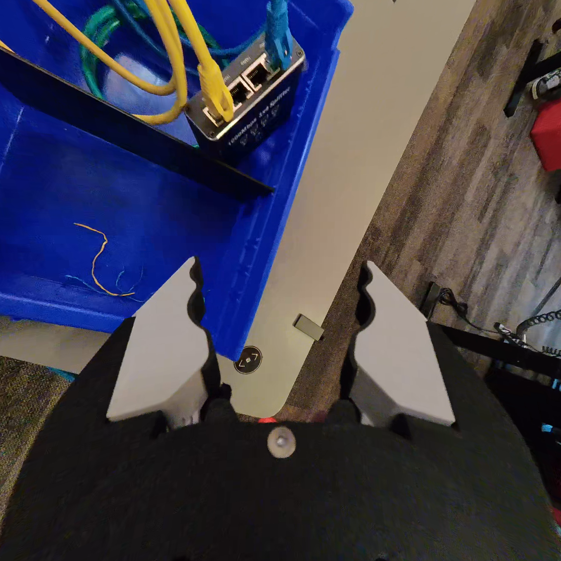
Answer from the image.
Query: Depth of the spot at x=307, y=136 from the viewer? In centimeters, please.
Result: 17.4 cm
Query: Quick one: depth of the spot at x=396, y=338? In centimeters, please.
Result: 7.9 cm
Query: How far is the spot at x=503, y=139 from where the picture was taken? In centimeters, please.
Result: 158.6 cm
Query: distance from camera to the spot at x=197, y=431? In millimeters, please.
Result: 51 mm
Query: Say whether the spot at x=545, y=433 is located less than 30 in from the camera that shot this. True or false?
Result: false
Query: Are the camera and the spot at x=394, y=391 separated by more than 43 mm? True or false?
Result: true
